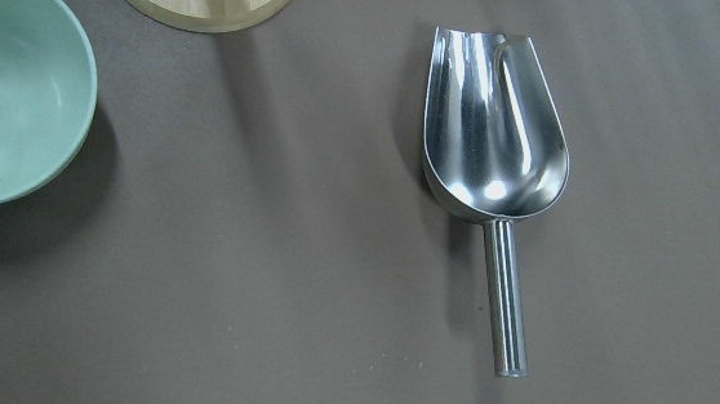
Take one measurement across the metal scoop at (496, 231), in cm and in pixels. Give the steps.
Physical size ≈ 22.7 cm
Edge pixels: (496, 35), (496, 372)
Size in pixels = 372 - 35 = 337 px
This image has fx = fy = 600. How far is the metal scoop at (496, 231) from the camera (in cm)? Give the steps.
Depth = focal length · physical size / size in pixels = 600 · 22.7 / 337 = 40.4 cm
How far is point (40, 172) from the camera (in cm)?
33.2
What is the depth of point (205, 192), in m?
0.380
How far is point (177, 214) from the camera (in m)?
0.376
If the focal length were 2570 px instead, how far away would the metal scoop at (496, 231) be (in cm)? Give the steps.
Depth = focal length · physical size / size in pixels = 2570 · 22.7 / 337 = 173.1 cm
